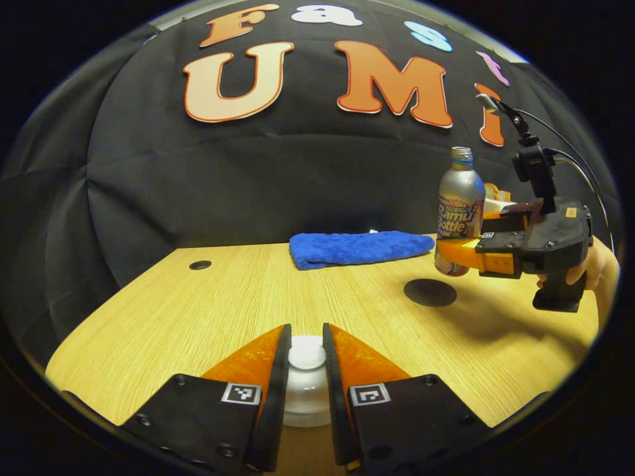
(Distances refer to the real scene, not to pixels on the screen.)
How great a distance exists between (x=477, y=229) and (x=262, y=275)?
0.389m

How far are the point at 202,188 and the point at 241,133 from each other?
0.198 meters

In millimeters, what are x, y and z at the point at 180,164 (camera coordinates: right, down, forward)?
(-369, -234, 460)

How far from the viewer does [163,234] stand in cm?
52.3

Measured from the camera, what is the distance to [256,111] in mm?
437

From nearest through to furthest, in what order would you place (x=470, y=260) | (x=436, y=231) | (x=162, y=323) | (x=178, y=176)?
(x=470, y=260)
(x=162, y=323)
(x=178, y=176)
(x=436, y=231)

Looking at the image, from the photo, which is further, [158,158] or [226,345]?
[158,158]

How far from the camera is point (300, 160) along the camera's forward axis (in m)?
0.509

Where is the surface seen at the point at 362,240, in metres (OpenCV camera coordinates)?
(0.113, 0.006, 0.526)

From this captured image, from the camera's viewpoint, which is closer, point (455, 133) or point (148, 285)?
point (148, 285)

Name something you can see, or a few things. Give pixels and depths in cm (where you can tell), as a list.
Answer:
- small white ceramic teacup lid (306,354): 10.6 cm
- folded blue cloth (360,247): 47.8 cm
- light wooden table (197,318): 26.0 cm
- round black coaster (430,291): 30.9 cm
- uncapped silver metal water bottle (460,205)

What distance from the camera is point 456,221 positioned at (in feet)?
0.729

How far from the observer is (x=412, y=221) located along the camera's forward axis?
0.608 meters

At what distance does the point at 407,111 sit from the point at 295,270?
0.548m

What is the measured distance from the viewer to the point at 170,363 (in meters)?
0.159

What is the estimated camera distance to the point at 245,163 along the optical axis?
0.497 m

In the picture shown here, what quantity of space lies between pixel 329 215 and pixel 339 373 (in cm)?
52.2

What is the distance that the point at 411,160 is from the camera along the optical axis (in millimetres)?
521
